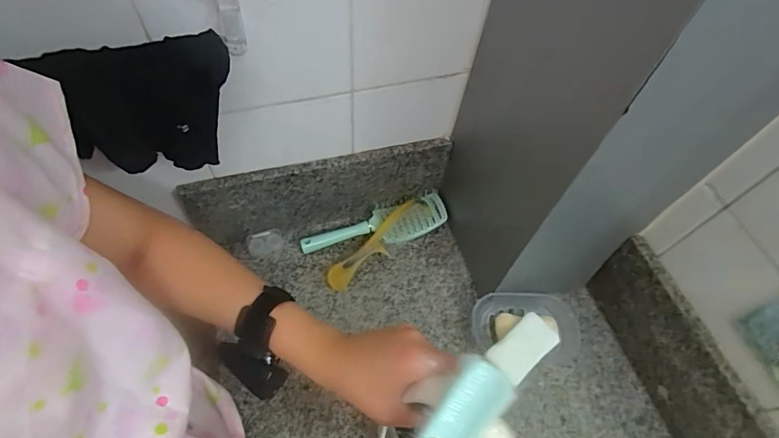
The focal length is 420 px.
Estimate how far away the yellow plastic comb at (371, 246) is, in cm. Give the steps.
Edges: (327, 285), (417, 201)
Actual span parallel to the image plane: about 20.5 cm
Apparent span = sqrt((417 - 327)^2 + (285 - 201)^2) = 123 px
Distance = focal length * actual span / apparent span = 420 * 20.5 / 123 = 70.0 cm
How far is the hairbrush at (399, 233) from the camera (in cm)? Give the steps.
Edges: (301, 250), (445, 208)
Actual span parallel to the image plane: about 25.9 cm
Apparent span = sqrt((445 - 301)^2 + (250 - 208)^2) = 150 px
Distance = focal length * actual span / apparent span = 420 * 25.9 / 150 = 72.5 cm
